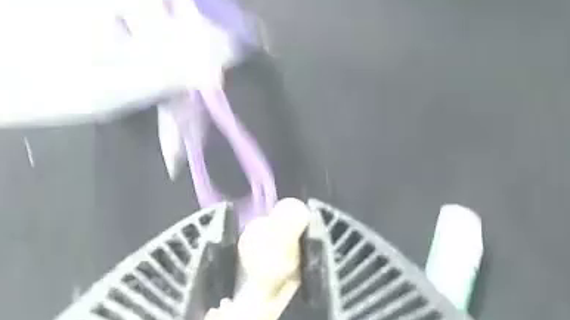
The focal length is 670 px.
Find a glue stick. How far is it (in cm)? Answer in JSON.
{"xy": [455, 254], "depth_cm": 31.7}
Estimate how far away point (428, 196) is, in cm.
34.5
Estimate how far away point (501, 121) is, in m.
0.356
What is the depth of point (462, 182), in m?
0.344
